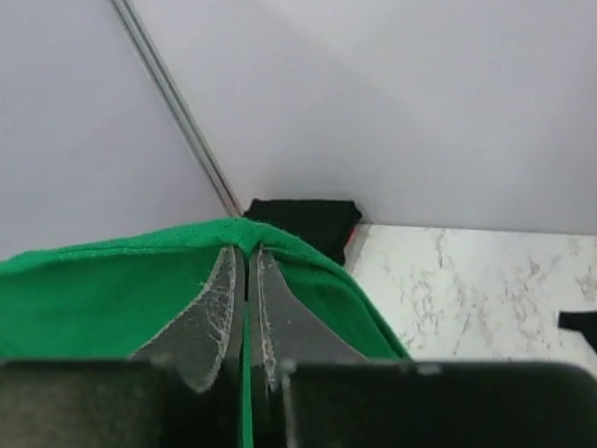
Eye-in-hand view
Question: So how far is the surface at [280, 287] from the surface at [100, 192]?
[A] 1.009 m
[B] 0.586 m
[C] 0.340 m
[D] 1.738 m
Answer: A

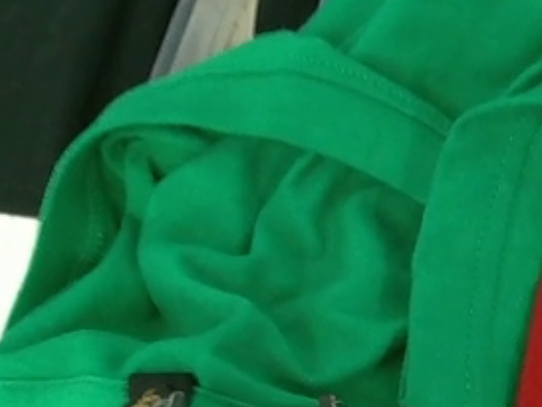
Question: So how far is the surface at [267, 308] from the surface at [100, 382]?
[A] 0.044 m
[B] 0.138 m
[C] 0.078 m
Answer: A

